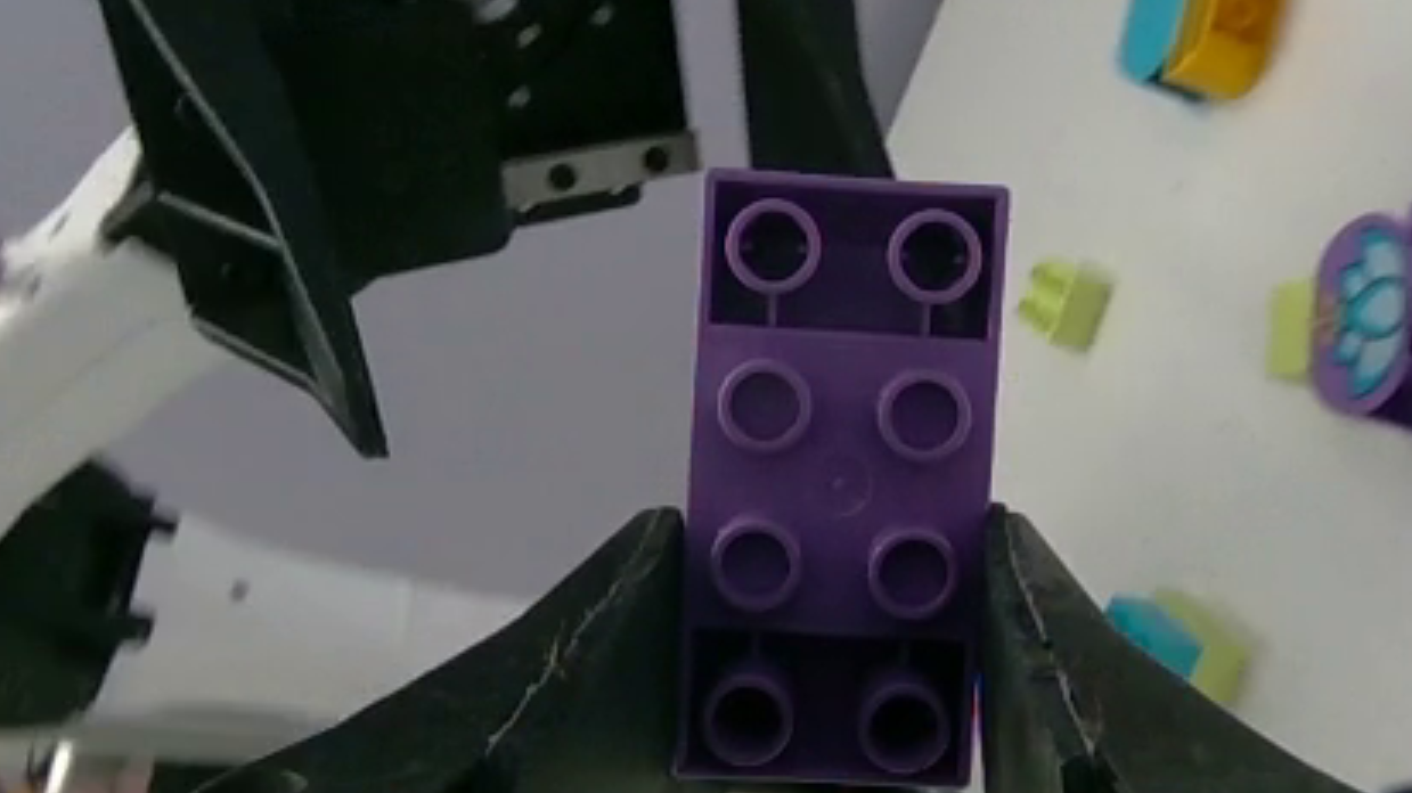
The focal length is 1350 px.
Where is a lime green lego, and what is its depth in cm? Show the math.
Position in the image: (1222, 661)
Edges: (1190, 594), (1237, 697)
Size in the image = √((1237 − 1190)² + (697 − 594)²) = 113 px
Real size ≈ 4.1 cm
Distance = focal length × real size ÷ size in the image = 1350 × 4.1 ÷ 113 = 49.0 cm
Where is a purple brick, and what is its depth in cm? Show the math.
Position in the image: (849, 288)
Edges: (823, 782), (857, 181)
Size in the image = √((857 − 823)² + (782 − 181)²) = 602 px
Real size ≈ 6.2 cm
Distance = focal length × real size ÷ size in the image = 1350 × 6.2 ÷ 602 = 13.9 cm
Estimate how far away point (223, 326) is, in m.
0.240
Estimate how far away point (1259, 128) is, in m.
0.509
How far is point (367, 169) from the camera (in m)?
0.253
